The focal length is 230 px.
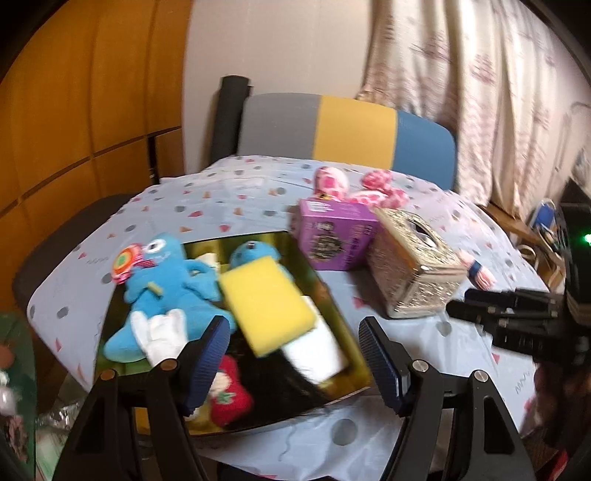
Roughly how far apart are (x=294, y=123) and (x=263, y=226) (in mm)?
741

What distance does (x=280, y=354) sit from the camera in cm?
22.2

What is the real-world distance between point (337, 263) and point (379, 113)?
3.068 feet

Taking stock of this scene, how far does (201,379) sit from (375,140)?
1116 millimetres

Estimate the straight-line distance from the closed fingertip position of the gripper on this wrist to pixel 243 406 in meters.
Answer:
0.104

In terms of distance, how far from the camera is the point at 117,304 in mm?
233

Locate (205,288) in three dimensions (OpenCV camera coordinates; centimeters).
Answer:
(-9.8, 3.4, 24.1)

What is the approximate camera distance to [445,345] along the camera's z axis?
268mm

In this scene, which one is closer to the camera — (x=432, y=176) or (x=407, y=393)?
(x=407, y=393)

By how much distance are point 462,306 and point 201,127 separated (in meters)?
1.565

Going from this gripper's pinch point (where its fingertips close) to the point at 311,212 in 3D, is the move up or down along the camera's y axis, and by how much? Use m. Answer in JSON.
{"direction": "up", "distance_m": 0.100}

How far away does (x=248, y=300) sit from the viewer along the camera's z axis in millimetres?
225

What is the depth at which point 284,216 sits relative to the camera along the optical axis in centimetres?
51.5

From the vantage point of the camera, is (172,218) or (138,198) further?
(138,198)

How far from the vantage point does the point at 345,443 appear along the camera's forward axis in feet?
0.556

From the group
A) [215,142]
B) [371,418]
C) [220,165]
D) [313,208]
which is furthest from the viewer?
[215,142]

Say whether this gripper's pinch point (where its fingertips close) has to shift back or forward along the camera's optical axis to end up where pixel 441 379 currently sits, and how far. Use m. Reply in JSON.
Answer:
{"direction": "back", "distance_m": 0.070}

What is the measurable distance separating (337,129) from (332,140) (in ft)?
0.195

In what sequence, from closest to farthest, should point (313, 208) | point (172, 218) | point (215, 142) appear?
1. point (313, 208)
2. point (172, 218)
3. point (215, 142)

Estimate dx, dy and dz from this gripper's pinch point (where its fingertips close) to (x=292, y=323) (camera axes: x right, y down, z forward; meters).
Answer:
(0.000, 0.027, 0.079)

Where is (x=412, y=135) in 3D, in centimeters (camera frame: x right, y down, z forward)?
(58.1, -60.1, 87.7)

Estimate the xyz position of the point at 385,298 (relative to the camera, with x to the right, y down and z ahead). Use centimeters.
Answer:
(13.5, 5.8, 31.3)

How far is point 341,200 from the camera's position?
424 mm

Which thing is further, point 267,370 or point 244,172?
point 244,172

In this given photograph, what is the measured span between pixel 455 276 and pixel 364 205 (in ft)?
0.623

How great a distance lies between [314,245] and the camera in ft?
1.134

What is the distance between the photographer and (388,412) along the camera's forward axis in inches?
7.60
